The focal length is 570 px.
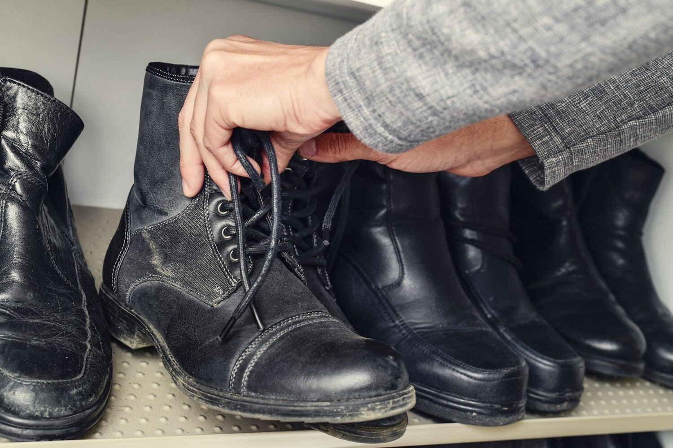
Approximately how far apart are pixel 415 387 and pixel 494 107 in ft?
1.18

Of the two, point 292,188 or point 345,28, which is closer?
point 292,188

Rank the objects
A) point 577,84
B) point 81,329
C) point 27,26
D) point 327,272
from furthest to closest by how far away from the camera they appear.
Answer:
point 27,26
point 327,272
point 81,329
point 577,84

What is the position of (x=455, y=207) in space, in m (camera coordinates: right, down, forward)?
(0.17, -0.02, 0.79)

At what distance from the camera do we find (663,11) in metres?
0.31

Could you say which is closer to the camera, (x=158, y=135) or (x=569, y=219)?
(x=158, y=135)

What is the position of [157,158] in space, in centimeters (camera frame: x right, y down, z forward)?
(-18, -7, 58)

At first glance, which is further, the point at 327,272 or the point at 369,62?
the point at 327,272

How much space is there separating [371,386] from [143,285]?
0.27 m

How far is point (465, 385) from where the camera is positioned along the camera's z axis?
597mm

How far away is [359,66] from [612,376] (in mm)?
673

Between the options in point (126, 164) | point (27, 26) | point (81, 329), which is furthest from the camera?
point (126, 164)

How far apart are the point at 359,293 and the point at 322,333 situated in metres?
0.22

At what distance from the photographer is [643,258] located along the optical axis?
0.96 m

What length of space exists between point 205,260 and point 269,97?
18cm

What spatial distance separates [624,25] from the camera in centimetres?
31

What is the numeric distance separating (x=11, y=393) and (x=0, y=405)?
1cm

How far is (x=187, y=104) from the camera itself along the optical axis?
0.54 meters

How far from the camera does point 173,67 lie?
1.94ft

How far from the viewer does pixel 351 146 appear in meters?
0.56

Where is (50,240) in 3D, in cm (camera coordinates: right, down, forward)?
(-28, 2, 57)

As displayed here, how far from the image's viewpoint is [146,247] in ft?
1.90

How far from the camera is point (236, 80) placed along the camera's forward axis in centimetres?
45
